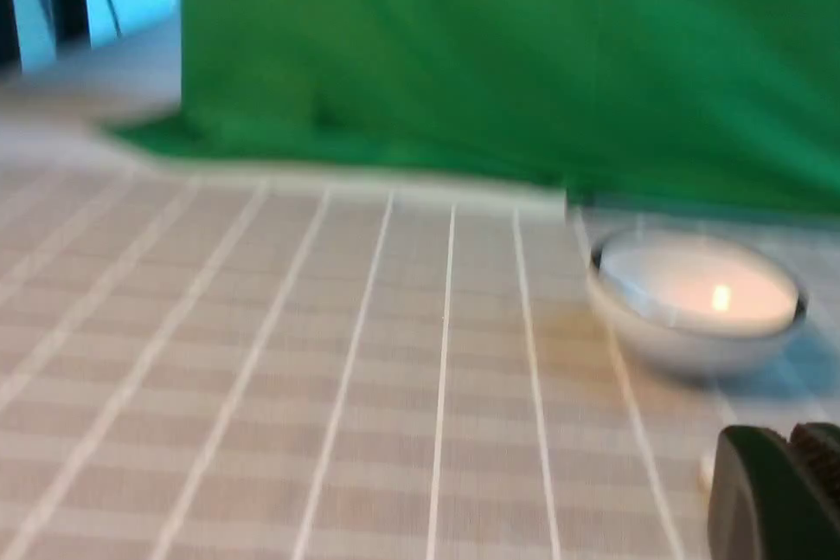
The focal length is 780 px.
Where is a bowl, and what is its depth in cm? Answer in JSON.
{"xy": [699, 302], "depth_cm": 44.7}
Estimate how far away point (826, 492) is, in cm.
9.5
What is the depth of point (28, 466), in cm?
30.7
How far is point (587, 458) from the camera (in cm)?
34.6
